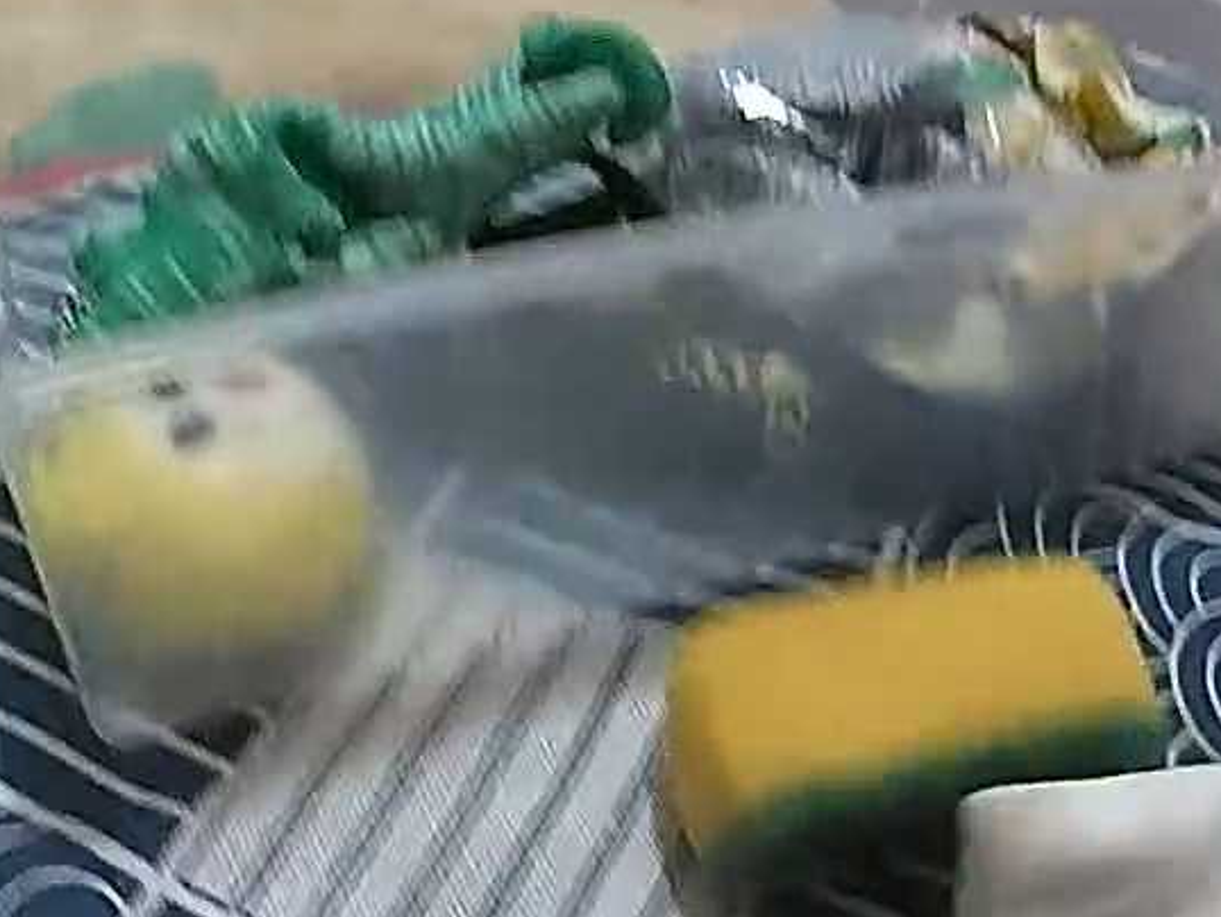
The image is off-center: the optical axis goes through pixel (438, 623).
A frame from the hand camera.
**Give the position of the yellow ball in the camera frame (x right, y down, z forward), in cm.**
(-3.1, -0.7, 17.1)

**What is the position of the yellow-green sponge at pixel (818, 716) expressed in the camera frame? Axes: x right, y down, z forward. Answer in cm.**
(4.4, 1.7, 16.3)

